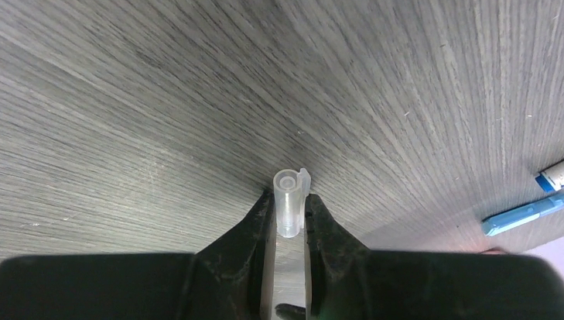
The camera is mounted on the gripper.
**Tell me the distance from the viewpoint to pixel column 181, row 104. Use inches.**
Maybe 3.6 in.

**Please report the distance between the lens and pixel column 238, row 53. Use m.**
Its depth is about 0.083 m.

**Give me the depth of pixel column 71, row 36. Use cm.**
Roughly 6.9 cm.

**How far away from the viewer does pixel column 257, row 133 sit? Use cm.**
About 11.0 cm from the camera.

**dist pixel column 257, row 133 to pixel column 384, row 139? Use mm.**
Roughly 56 mm in a straight line.

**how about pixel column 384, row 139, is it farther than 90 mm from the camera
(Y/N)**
Y

